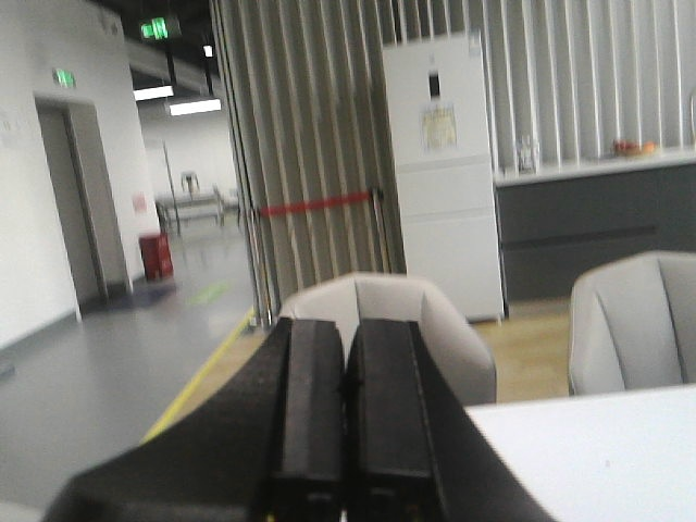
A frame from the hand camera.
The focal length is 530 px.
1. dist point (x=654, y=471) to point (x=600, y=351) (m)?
My estimate is 0.353 metres.
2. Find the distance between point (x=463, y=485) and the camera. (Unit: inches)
2.7 inches.
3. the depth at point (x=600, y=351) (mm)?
It's roughly 1012 millimetres from the lens.
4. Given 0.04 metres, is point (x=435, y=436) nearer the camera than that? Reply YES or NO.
NO
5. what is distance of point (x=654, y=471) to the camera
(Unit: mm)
The depth is 681 millimetres.
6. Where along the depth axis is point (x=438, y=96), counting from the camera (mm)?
Somewhere near 3173 millimetres.
